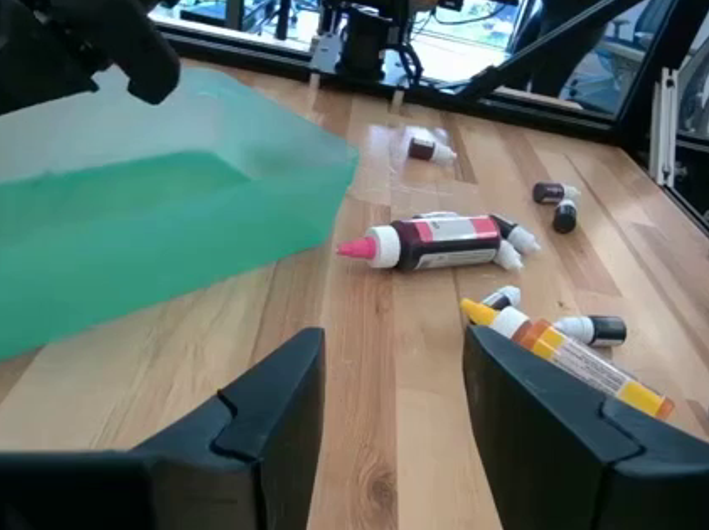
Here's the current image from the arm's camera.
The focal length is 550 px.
- From the camera's spot, on which side of the pink-tipped bottle near column 440, row 241 should I tell someone to look for the orange tube, right or left?
- Right
- If the hand sits mid-frame, which side of it, right or left, has more room to spare because of the orange tube?
- Left
- Hooking the green tray near column 143, row 265 and towing it rightward across the picture would take it which way, toward the centre or away from the centre?
- Toward the centre
- If fog creeps into the image from the bottom edge, which of the pink-tipped bottle near column 440, row 241 or the orange tube is swallowed first?
- The orange tube
